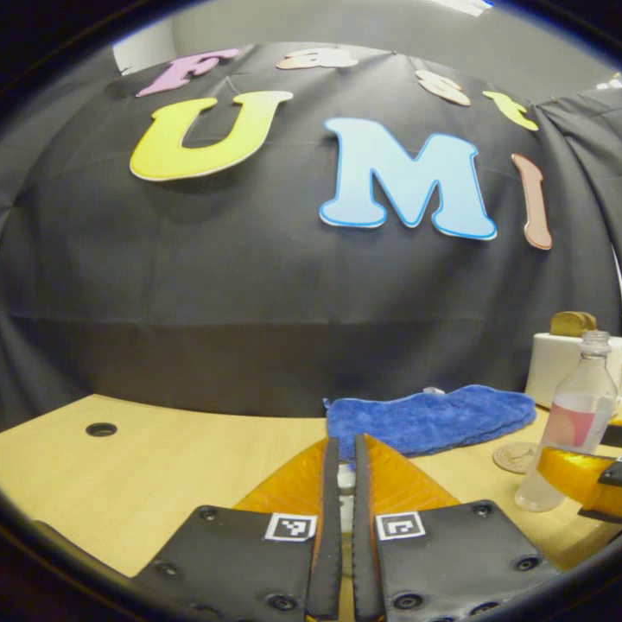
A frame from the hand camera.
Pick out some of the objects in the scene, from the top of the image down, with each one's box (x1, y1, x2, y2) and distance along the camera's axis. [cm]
yellow letter U: [130, 91, 293, 181], 36.8 cm
blue letter M: [320, 118, 497, 240], 46.1 cm
blue towel: [324, 385, 536, 461], 37.9 cm
round wooden coaster: [492, 441, 537, 473], 26.7 cm

